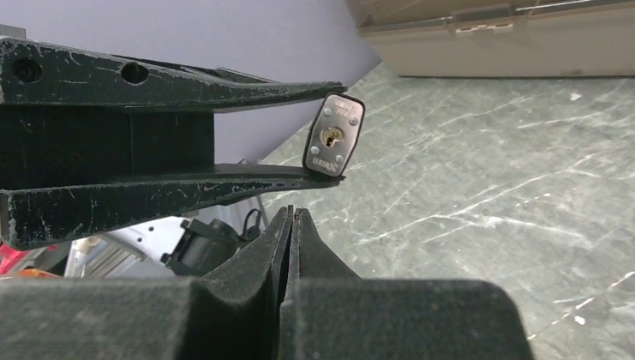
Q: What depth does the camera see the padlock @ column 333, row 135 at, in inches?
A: 5.8 in, roughly.
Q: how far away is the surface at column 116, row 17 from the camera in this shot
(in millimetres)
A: 550 mm, roughly.
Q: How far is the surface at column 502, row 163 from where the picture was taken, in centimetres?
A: Roughly 44.7 cm.
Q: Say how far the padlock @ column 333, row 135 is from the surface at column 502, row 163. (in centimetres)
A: That's roughly 36.9 cm.
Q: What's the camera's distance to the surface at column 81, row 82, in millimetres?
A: Close to 126 mm.
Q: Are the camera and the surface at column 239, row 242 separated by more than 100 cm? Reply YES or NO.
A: NO.
